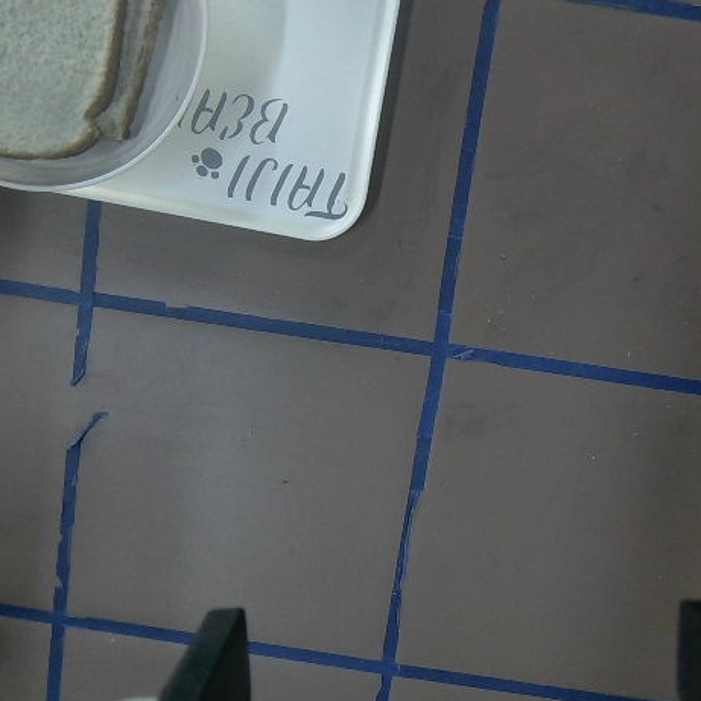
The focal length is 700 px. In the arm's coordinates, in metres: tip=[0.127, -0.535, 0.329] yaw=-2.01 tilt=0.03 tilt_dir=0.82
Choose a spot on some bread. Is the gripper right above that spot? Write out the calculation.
Bread: pixel (19, 84)
Where the gripper would land: (438, 408)
Gap right in the picture ~ -0.249 m
Gap up in the picture ~ 0.209 m
Picture right, in the arm's axes = (cos(yaw), sin(yaw)) = (cos(-2.01), sin(-2.01)) = (-0.425, -0.905)
Picture up, in the arm's axes = (-sin(yaw), cos(yaw)) = (0.905, -0.425)
Move = gap right * picture right + gap up * picture up = -0.249 * (-0.425, -0.905) + 0.209 * (0.905, -0.425) = (0.295, 0.137) m
New position = tip + move = (0.127, -0.535) + (0.295, 0.137) = (0.422, -0.398) m
Length of the move = sqrt(0.295**2 + 0.137**2) = 0.325 m
Lined up (within 0.02 m)? 0.325 >= 0.02, so no
